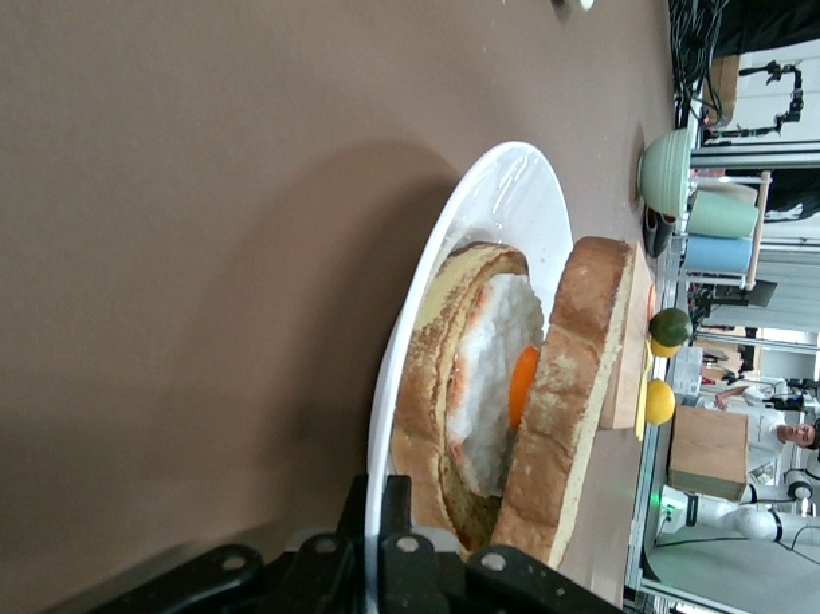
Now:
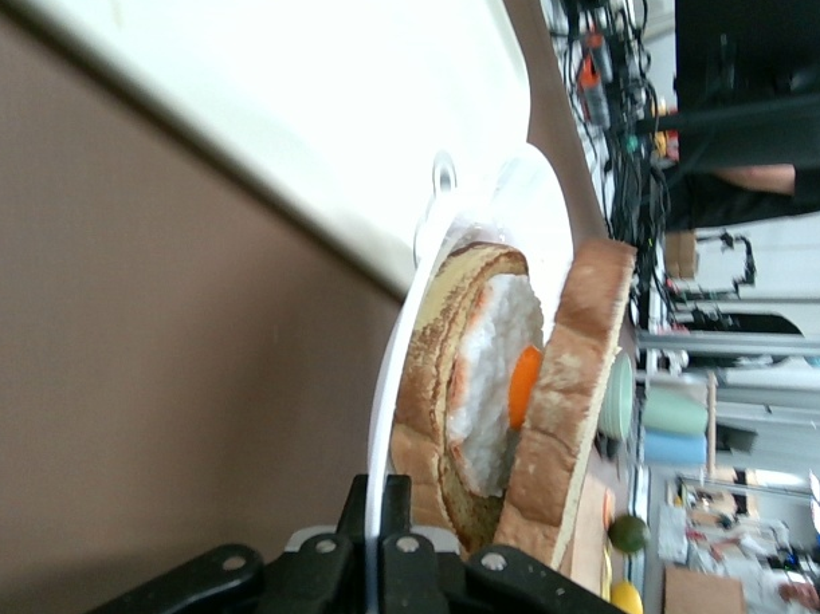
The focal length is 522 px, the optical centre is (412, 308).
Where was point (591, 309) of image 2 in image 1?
moved
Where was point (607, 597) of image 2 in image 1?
[644, 385]
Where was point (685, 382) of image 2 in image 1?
[734, 187]
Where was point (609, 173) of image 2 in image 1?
out of view
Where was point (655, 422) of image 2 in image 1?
[700, 226]
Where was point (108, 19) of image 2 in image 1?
out of view
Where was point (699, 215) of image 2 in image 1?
[751, 31]
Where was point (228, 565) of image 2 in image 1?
on the gripper
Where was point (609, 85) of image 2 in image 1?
out of view
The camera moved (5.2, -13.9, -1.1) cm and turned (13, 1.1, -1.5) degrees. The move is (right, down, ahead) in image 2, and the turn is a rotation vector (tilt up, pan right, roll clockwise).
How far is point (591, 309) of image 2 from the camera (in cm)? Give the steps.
Match in image 1: it moved, so can't triangulate
Estimated depth ≈ 16.5 cm
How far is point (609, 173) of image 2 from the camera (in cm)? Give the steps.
Match in image 1: out of view, so can't triangulate
Estimated depth ≈ 91.5 cm
